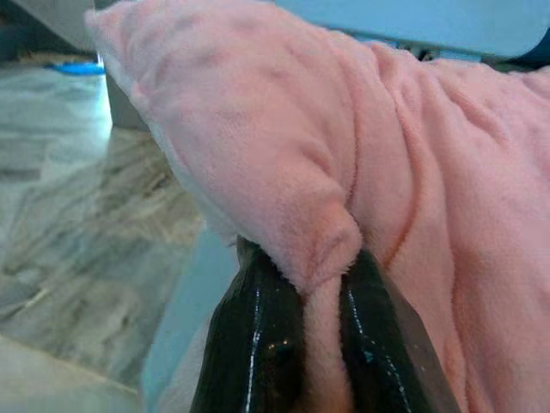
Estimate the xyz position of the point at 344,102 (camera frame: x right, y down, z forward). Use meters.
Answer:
(0.019, -0.030, 0.100)

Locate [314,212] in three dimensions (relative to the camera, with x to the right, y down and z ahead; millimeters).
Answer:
(7, 1, 66)

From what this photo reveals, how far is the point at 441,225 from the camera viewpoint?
9.5cm

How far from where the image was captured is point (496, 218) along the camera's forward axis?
9.5 centimetres

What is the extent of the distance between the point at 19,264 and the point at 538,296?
78.8 cm

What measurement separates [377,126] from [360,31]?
11.11 inches

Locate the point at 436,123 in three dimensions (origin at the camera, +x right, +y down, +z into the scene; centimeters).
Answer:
(5.3, -2.8, 11.5)

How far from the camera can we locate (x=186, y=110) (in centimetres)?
8.4

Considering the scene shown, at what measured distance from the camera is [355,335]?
5.8 centimetres

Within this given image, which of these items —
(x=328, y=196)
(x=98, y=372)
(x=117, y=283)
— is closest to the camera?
(x=328, y=196)

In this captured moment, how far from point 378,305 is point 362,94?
0.069 meters

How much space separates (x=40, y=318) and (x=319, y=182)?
25.16 inches

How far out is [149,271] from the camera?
2.221ft

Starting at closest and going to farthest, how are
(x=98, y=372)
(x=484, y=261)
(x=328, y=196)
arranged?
1. (x=328, y=196)
2. (x=484, y=261)
3. (x=98, y=372)

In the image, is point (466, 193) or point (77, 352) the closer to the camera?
point (466, 193)

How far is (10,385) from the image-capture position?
0.452 meters

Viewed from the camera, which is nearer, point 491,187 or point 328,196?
point 328,196

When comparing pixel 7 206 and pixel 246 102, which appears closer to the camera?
pixel 246 102

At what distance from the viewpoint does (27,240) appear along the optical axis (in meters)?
0.711

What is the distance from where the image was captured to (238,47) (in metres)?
0.091

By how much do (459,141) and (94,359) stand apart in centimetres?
56.0

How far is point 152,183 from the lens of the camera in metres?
0.977

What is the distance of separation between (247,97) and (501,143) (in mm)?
92
